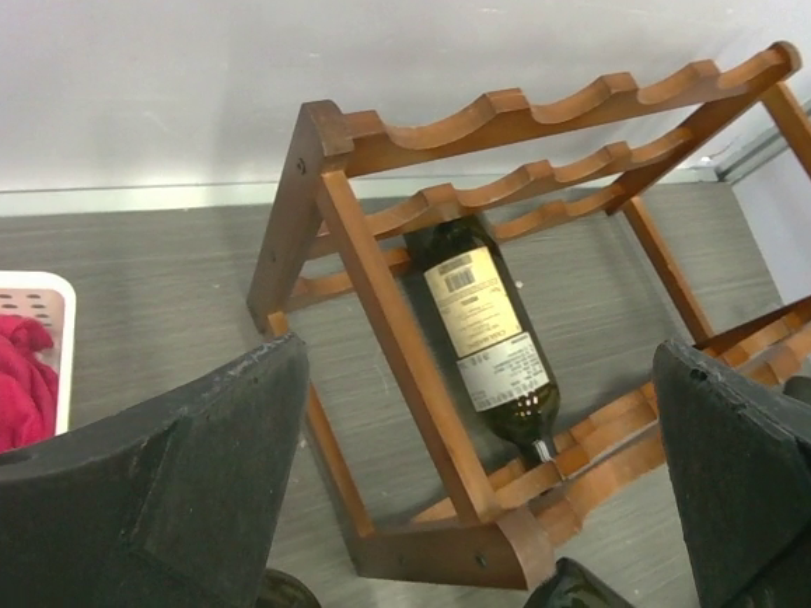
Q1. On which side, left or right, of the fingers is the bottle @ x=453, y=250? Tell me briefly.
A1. The bottle @ x=453, y=250? left.

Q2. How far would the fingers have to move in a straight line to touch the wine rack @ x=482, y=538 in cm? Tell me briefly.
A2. 14.0 centimetres from the fingertips.

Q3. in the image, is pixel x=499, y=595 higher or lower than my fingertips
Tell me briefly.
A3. In the image, pixel x=499, y=595 appears lower than the fingertips.

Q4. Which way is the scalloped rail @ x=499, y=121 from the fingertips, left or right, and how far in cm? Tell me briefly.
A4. Best guess: 0.9 centimetres to the right.

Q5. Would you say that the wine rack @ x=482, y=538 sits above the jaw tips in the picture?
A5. No.

